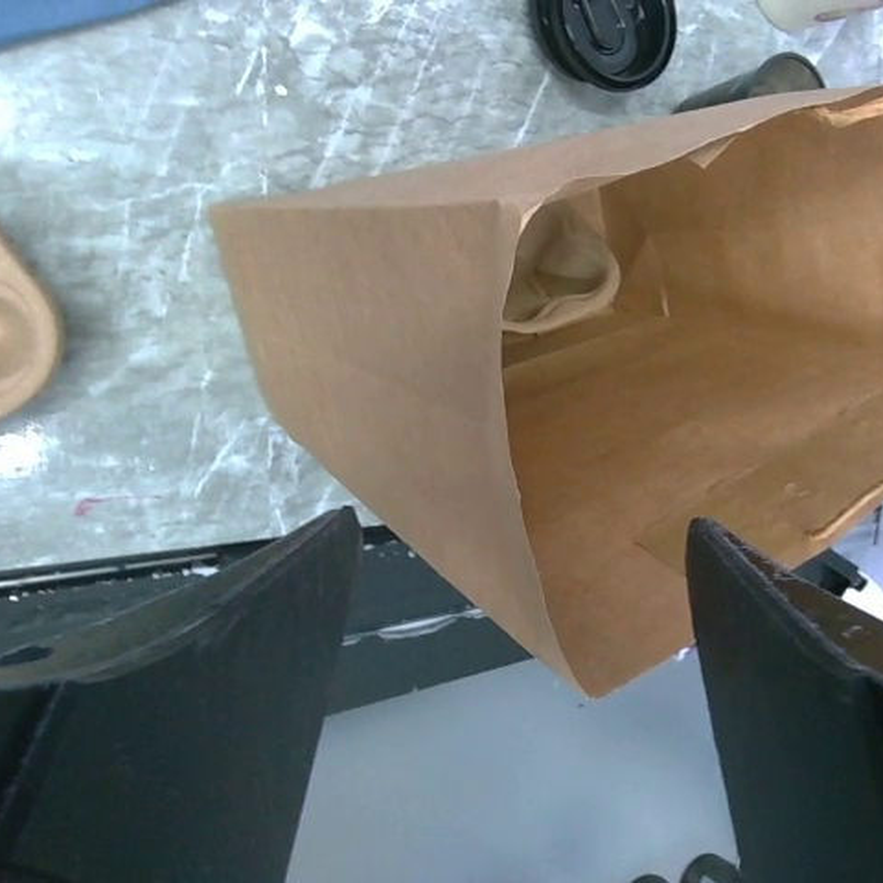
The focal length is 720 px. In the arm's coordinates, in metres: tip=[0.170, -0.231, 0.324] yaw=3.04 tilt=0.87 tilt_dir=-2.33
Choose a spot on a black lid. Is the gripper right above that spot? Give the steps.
Black lid: pixel (611, 45)
Where the gripper would land: (492, 516)
Gap right in the image ≈ 0.252 m
Gap up in the image ≈ 0.200 m
Image right, in the arm's axes = (cos(yaw), sin(yaw)) = (cos(3.04), sin(3.04)) = (-0.995, 0.101)
Image up, in the arm's axes = (-sin(yaw), cos(yaw)) = (-0.101, -0.995)
Move = gap right * image right + gap up * image up = 0.252 * (-0.995, 0.101) + 0.200 * (-0.101, -0.995) = (-0.271, -0.174) m
Target = tip + move = (0.170, -0.231) + (-0.271, -0.174) = (-0.101, -0.405) m
Length of the move = sqrt((-0.271)^2 + (-0.174)^2) = 0.322 m
Lined up (within 0.02 m)? 0.322 >= 0.02, so no
